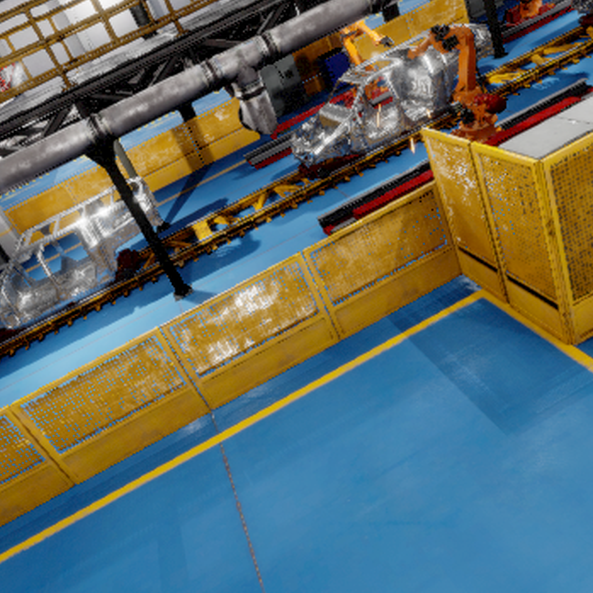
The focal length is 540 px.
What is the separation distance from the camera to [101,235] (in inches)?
414

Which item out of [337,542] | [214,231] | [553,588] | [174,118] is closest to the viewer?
[553,588]

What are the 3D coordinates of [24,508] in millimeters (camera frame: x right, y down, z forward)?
(-3569, 2738, 7197)

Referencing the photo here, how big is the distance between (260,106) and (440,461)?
6.04m

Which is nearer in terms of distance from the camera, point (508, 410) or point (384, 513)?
point (384, 513)

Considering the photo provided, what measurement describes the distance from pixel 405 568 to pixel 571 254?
3479 millimetres

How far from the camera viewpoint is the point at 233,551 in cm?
568

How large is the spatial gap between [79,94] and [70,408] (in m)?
4.91

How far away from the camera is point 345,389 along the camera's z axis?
687 cm

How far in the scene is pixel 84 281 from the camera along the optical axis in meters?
11.6

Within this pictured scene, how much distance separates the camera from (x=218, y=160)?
55.2 feet

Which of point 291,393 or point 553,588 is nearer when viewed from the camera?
point 553,588

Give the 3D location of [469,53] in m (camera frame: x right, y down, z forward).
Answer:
(3.04, -4.32, 9.41)

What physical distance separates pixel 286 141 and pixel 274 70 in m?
4.55

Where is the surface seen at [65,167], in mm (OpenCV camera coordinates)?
(-11431, -6418, 25688)

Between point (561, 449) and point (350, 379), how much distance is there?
2462 mm

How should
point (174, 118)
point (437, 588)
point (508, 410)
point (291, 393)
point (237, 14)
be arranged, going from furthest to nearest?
point (174, 118) → point (237, 14) → point (291, 393) → point (508, 410) → point (437, 588)

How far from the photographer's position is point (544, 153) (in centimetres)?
516

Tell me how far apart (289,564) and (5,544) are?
3907 mm

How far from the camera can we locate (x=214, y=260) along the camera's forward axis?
438 inches

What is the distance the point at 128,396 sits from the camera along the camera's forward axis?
6981 millimetres

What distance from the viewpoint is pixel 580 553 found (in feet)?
15.0
